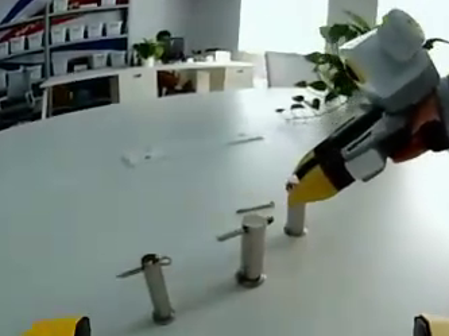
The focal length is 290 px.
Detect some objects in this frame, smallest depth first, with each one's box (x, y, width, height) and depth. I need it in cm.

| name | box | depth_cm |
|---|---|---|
| green potted plant | [290, 12, 86, 99] | 76.9 |
| white desk | [40, 61, 213, 58] | 253.3 |
| green potted plant | [133, 39, 30, 28] | 285.3 |
| white storage bin | [26, 31, 17, 19] | 328.8 |
| white storage bin | [50, 27, 17, 18] | 346.4 |
| white storage bin | [69, 24, 16, 18] | 362.6 |
| white storage bin | [86, 22, 18, 17] | 378.5 |
| white storage bin | [107, 20, 17, 16] | 399.8 |
| white storage bin | [109, 51, 18, 16] | 425.3 |

